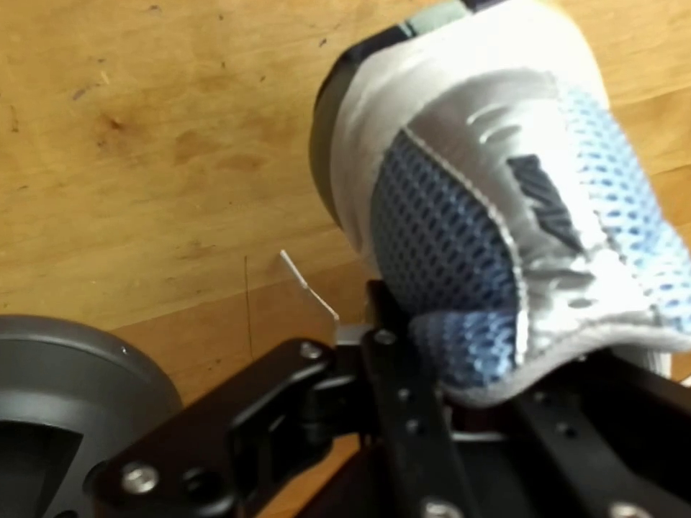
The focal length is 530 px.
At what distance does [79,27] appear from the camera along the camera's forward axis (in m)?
0.198

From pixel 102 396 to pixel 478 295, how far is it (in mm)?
209

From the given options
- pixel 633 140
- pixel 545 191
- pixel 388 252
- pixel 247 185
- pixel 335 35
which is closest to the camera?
pixel 545 191

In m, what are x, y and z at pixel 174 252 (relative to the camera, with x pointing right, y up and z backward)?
(-0.087, 0.003, -0.262)

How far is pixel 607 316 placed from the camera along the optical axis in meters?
0.100

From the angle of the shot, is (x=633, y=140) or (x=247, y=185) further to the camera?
(x=633, y=140)

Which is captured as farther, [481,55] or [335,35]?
[335,35]

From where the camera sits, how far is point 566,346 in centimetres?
10.1

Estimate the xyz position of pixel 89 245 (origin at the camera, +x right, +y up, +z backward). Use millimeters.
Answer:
(-124, 6, -248)

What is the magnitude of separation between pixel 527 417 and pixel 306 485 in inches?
2.06

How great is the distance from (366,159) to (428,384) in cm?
5.5

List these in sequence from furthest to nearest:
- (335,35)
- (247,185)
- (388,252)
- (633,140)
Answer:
1. (633,140)
2. (247,185)
3. (335,35)
4. (388,252)

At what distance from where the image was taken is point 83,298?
0.263 metres

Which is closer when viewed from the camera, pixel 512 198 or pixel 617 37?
pixel 512 198

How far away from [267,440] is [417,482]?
39mm

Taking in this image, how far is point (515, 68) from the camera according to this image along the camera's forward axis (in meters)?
0.118

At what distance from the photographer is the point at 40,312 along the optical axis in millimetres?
260

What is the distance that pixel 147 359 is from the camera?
0.290 m

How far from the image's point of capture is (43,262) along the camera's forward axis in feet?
0.808

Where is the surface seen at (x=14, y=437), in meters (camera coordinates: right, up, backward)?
(-0.168, -0.091, -0.256)

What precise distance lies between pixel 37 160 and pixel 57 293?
0.236ft

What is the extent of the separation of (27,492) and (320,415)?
19.7cm

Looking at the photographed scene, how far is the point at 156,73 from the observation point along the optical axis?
0.214 meters
